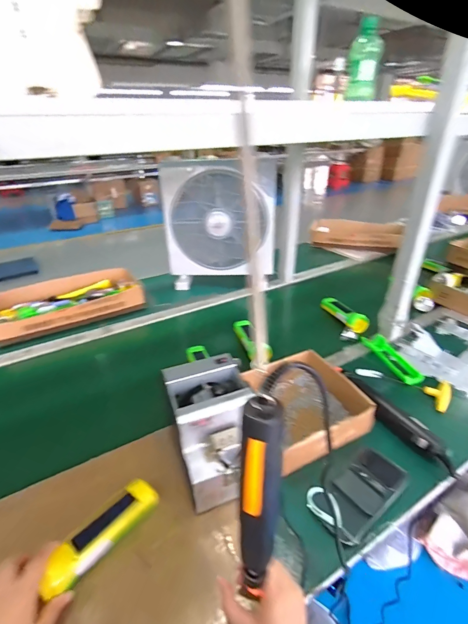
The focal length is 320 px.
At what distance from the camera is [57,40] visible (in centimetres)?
34.0

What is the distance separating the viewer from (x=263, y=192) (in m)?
1.027

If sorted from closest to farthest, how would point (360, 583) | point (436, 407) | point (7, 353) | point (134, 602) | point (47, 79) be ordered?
point (47, 79)
point (134, 602)
point (436, 407)
point (7, 353)
point (360, 583)

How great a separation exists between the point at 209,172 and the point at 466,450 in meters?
0.950

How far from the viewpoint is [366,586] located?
1.016m

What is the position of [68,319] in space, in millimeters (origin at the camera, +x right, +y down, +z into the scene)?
(-472, 22, 918)

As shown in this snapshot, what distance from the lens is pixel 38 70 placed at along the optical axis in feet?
1.126

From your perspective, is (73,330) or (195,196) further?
(195,196)

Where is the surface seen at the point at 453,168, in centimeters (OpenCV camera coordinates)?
(135.5, -88.4, 198.7)

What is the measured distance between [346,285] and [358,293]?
0.173 ft

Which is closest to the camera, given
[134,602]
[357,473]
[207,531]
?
[134,602]

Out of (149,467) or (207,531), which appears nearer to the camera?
(207,531)

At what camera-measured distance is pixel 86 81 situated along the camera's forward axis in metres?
0.378

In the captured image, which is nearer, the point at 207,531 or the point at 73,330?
the point at 207,531

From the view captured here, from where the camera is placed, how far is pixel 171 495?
0.509m

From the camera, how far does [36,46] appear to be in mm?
335

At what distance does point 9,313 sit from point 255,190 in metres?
0.822

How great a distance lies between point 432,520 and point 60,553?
43.03 inches

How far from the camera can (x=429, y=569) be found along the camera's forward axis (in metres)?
1.003

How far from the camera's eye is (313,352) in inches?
27.35

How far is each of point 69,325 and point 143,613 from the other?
714 mm

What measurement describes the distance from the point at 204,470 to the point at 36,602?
0.224 meters

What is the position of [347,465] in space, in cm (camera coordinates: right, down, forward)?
(18.8, 25.4, 53.2)
